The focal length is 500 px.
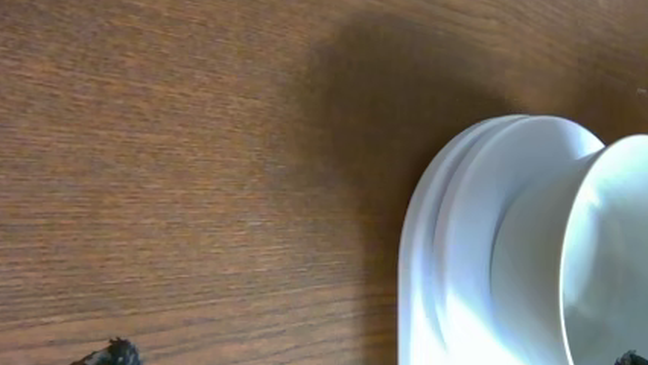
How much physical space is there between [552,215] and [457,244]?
42 millimetres

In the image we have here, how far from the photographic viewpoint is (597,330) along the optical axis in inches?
8.76

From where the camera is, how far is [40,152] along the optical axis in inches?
6.85

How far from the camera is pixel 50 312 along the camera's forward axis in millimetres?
170

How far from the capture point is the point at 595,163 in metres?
0.17

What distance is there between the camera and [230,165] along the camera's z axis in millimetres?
200

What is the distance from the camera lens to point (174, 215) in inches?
7.46

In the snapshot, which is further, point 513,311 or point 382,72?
point 382,72

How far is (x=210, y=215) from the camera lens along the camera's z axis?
0.640 ft

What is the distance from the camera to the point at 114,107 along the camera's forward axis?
0.18 metres

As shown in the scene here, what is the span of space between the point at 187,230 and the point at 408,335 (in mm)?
100

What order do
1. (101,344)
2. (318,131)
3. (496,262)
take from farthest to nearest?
(318,131) > (496,262) > (101,344)

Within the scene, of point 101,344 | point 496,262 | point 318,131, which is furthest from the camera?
point 318,131

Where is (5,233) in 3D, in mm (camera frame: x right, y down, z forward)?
(-100, 16, 167)

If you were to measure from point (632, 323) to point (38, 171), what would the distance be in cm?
25.9

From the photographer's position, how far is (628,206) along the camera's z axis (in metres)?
0.22

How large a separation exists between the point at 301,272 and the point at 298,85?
79 millimetres

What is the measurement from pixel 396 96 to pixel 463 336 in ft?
0.38

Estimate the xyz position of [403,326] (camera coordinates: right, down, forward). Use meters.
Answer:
(0.035, 0.062, 0.209)

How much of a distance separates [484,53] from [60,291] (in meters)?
0.22

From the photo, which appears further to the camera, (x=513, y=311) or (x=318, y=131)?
(x=318, y=131)

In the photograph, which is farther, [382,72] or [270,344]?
[382,72]

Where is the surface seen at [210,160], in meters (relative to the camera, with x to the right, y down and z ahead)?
(-0.043, -0.008, 0.197)
